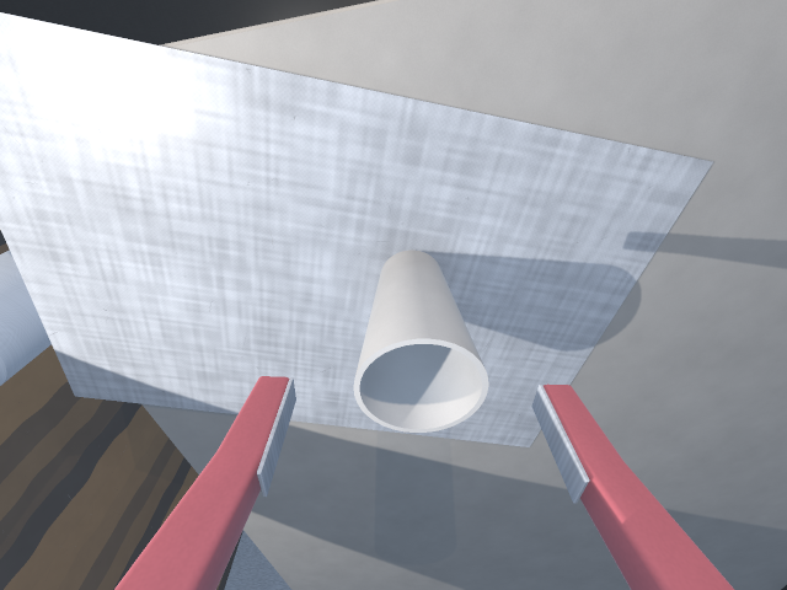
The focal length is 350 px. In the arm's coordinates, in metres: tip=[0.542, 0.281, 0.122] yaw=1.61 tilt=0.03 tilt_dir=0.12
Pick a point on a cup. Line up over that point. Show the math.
Cup: at (417, 371)
Spot straight below the gripper: (402, 209)
Error right in the image ≈ 0.012 m
Error up in the image ≈ -0.080 m
Image right, in the arm's axes = (cos(yaw), sin(yaw)) = (cos(1.61), sin(1.61)) = (-0.039, 0.999)
Image up, in the arm's axes = (-sin(yaw), cos(yaw)) = (-0.999, -0.039)
Move = error right * image right + error up * image up = 0.012 * (-0.039, 0.999) + (-0.080) * (-0.999, -0.039) = (0.079, 0.015) m
Goal = tip + move = (0.542, 0.281) + (0.079, 0.015) = (0.621, 0.296) m
Length of the move = sqrt(0.079^2 + 0.015^2) = 0.080 m
Lined up already (within 0.02 m)? 0.080 >= 0.02, so no
